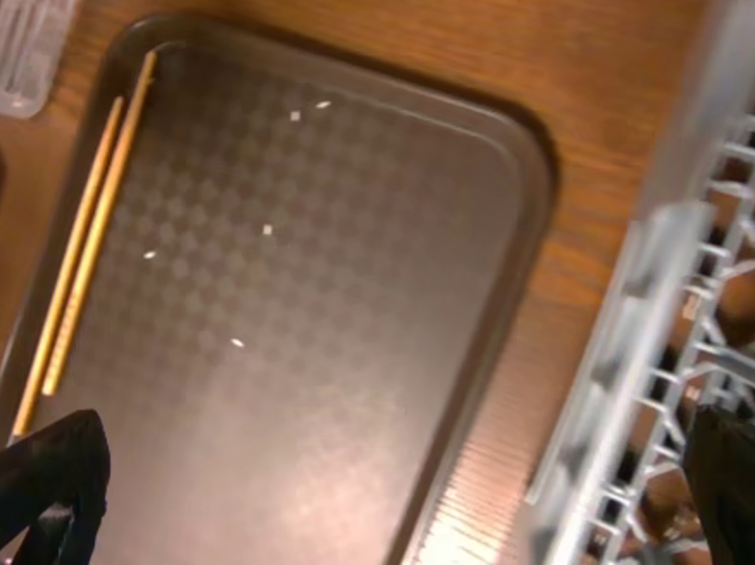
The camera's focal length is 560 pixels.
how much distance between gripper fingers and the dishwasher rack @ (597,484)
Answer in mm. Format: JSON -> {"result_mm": 178}
